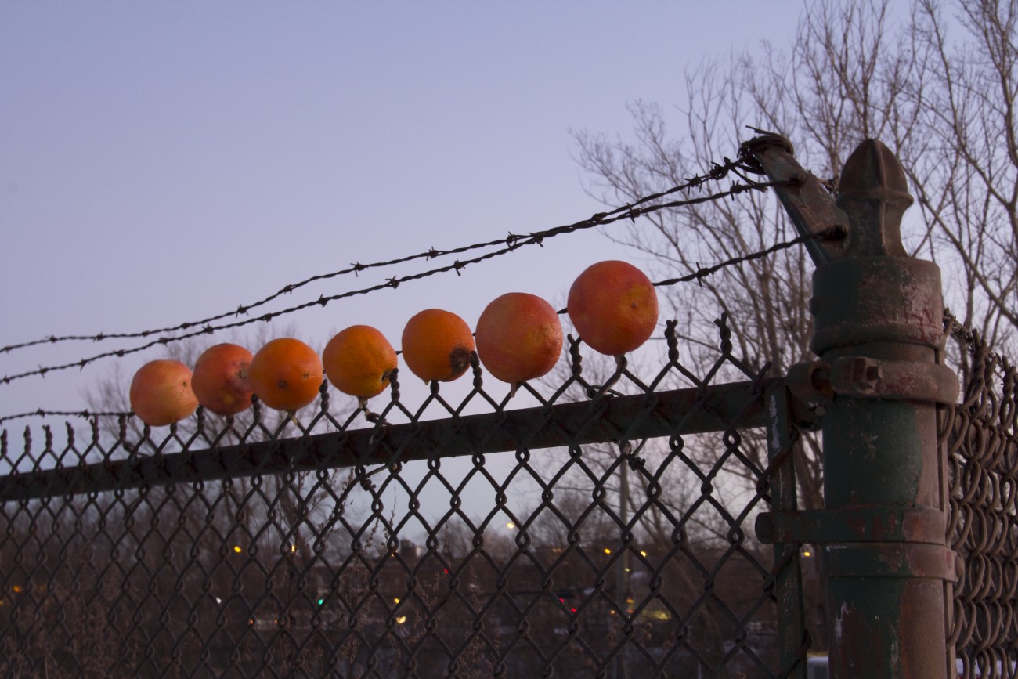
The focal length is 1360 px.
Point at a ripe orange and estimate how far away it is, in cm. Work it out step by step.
Location: (613, 306)
Edges: (599, 261), (628, 350)
Span in the image = sqrt((628 - 599)^2 + (350 - 261)^2) = 94 px
Real span: about 7.6 cm
Distance = focal length * real span / span in the image = 1360 * 7.6 / 94 = 110.0 cm
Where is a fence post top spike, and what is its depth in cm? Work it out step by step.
Location: (874, 200)
Edges: (871, 139), (878, 254)
Span in the image = sqrt((878 - 871)^2 + (254 - 139)^2) = 115 px
Real span: about 8.1 cm
Distance = focal length * real span / span in the image = 1360 * 8.1 / 115 = 95.8 cm
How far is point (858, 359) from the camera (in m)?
0.901
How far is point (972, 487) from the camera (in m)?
1.019
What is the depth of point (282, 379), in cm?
130.4
